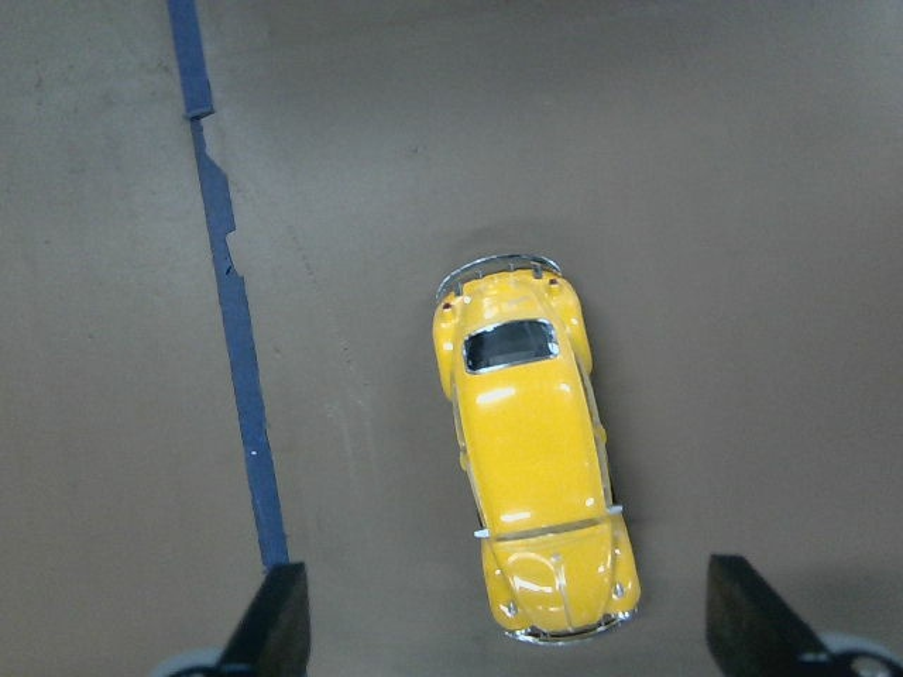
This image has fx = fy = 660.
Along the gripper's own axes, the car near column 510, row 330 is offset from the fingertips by 4 millimeters right, 57 millimeters up and 37 millimeters forward.
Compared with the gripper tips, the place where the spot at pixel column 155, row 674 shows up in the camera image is lower.
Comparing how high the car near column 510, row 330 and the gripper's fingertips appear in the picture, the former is higher.
